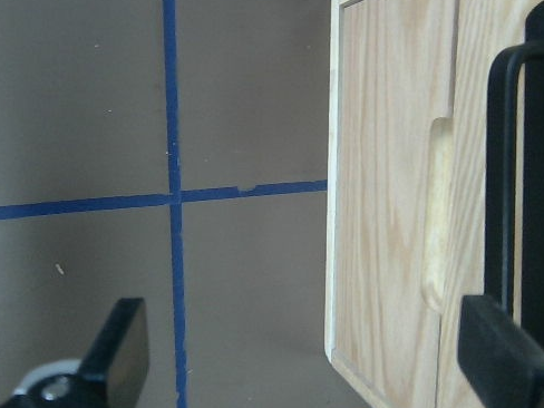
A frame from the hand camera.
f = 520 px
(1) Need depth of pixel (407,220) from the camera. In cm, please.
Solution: 36.1 cm or so.
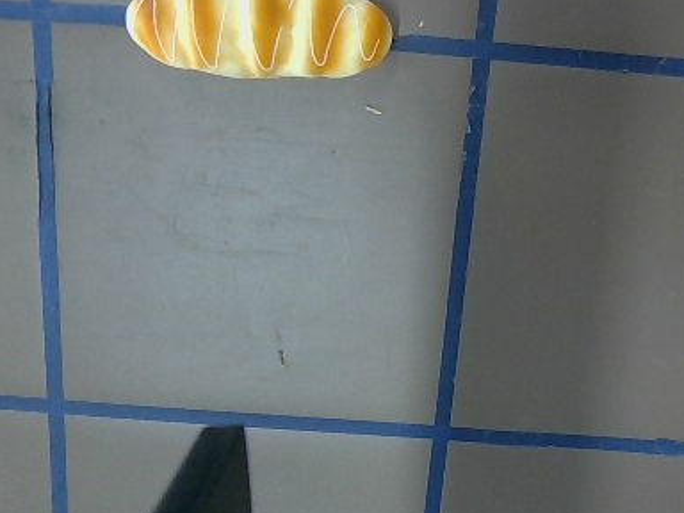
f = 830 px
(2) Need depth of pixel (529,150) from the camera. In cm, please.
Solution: 46.3 cm or so.
